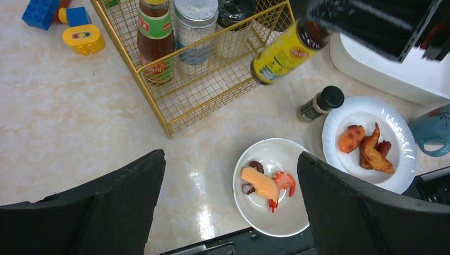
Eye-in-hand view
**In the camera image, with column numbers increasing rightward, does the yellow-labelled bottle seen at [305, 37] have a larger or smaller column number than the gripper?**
larger

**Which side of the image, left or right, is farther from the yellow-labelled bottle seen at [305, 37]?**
left

